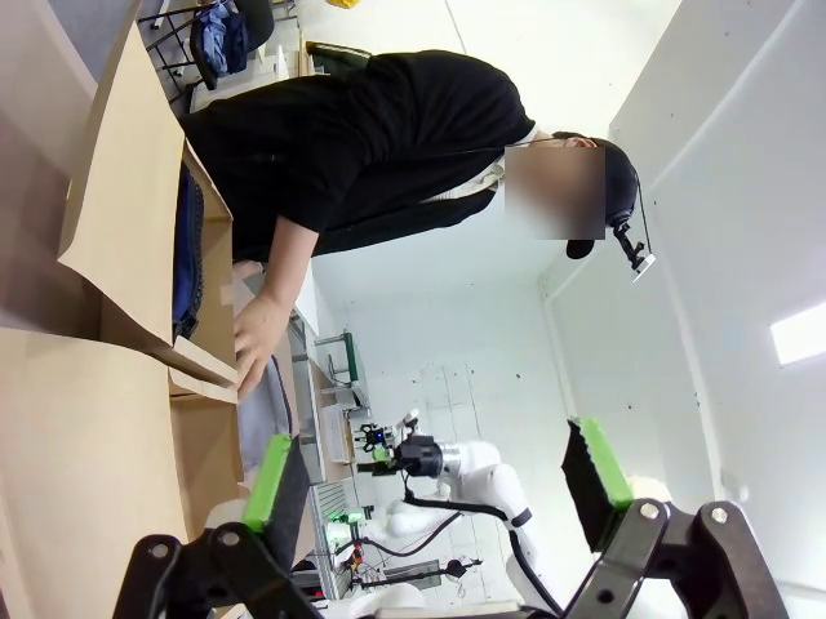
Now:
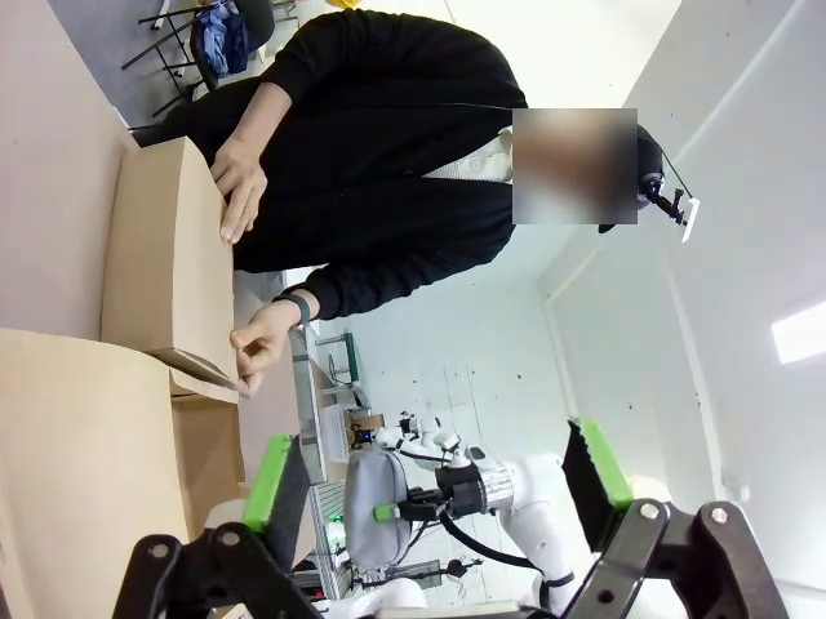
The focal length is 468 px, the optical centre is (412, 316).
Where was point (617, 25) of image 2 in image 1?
[617, 25]
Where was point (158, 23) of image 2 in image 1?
[157, 22]
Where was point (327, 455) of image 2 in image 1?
[326, 455]
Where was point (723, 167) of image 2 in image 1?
[722, 167]
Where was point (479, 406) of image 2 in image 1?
[478, 406]
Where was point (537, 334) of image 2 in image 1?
[536, 334]
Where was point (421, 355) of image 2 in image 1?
[420, 355]
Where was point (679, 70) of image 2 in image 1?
[679, 70]
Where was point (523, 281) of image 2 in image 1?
[522, 281]
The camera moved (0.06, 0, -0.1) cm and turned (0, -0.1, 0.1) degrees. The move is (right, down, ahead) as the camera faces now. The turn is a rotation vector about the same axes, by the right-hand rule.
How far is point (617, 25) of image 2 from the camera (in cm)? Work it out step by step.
Match in image 1: (617, 25)
Lens distortion: too large to triangulate
Depth ~ 222.3 cm
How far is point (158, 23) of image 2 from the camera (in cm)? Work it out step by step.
Match in image 1: (157, 22)
Lens distortion: too large to triangulate
Depth ~ 182.4 cm
